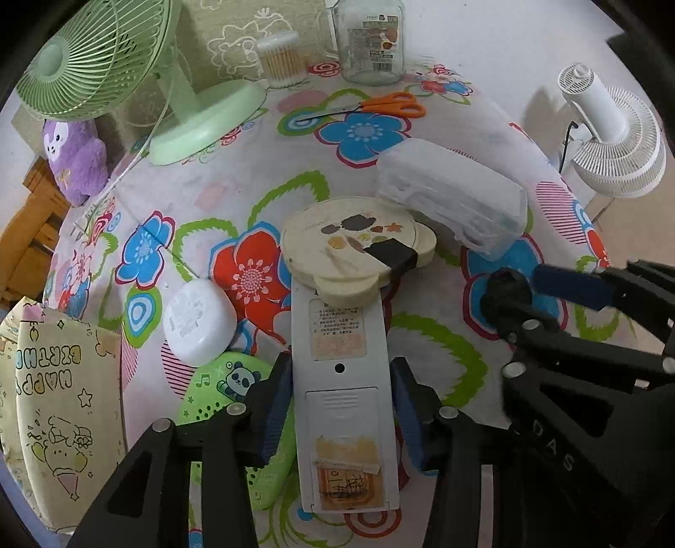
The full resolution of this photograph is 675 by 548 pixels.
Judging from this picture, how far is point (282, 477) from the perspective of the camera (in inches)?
4.17

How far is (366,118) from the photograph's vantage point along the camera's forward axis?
0.200 meters

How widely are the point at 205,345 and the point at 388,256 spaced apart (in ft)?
0.333

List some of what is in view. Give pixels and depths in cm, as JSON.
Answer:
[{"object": "cream bear-shaped box", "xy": [359, 249], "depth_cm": 12.0}, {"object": "table", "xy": [202, 185], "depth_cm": 19.4}, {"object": "green panda speaker", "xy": [220, 392], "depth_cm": 12.3}, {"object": "white remote control", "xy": [344, 400], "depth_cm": 10.5}]

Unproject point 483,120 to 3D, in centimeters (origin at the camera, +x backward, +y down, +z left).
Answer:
(-18.9, -17.7, -14.5)

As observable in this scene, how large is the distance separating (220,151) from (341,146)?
12.5 centimetres

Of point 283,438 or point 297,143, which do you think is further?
point 297,143

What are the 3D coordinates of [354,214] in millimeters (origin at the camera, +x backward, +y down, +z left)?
(-137, -44, -8)

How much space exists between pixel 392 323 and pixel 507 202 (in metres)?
0.090

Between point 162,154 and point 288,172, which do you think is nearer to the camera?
point 288,172

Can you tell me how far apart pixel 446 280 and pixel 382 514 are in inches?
5.31

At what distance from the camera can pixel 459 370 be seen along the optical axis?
12.0cm

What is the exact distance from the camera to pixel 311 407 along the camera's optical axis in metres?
0.105

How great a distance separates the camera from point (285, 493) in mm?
106

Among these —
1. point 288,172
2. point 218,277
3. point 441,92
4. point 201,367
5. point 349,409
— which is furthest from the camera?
point 441,92

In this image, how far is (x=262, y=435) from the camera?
0.068 meters

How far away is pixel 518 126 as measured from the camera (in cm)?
18.4

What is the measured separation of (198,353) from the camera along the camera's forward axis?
0.119 metres
